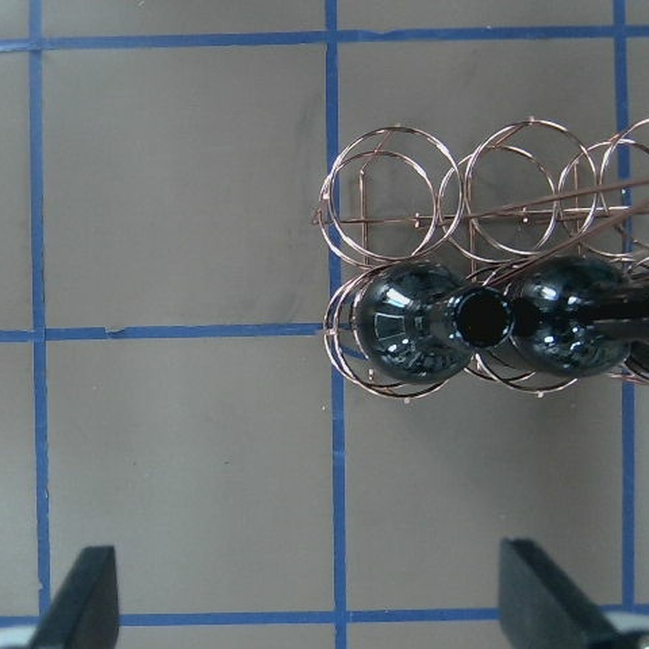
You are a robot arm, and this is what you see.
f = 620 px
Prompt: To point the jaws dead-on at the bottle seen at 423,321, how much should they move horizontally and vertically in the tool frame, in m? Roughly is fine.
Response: Right: 0.07 m, up: 0.05 m

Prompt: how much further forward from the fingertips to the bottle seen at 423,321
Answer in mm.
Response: About 157 mm

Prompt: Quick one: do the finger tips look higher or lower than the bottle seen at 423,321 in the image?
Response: Lower

